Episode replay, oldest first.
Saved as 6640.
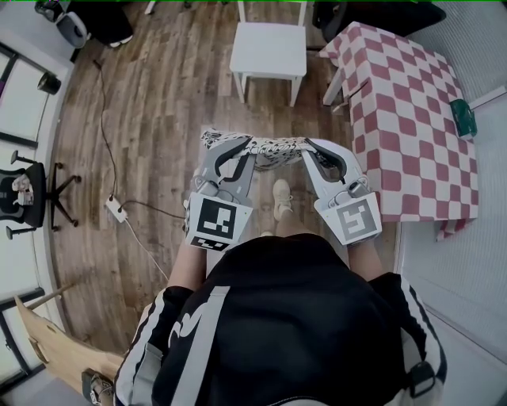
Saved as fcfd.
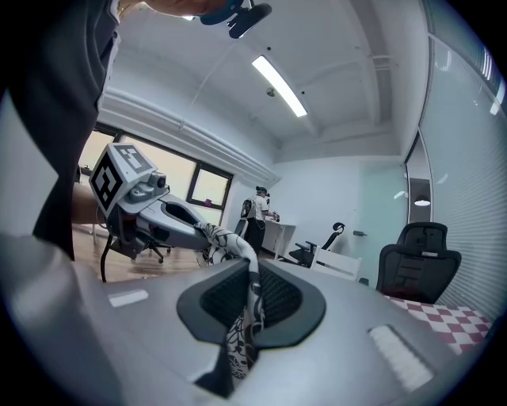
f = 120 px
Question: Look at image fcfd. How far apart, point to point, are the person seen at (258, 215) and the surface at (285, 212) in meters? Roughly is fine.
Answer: 1.0

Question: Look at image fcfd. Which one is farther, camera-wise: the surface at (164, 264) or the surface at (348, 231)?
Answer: surface at (348, 231)

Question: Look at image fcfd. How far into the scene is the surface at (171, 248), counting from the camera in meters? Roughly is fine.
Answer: 1.9

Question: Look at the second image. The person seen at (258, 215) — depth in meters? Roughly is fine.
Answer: 2.2

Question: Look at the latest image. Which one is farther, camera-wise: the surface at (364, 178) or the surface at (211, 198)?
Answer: surface at (211, 198)

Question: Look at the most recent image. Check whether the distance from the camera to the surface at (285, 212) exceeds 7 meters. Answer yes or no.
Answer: no

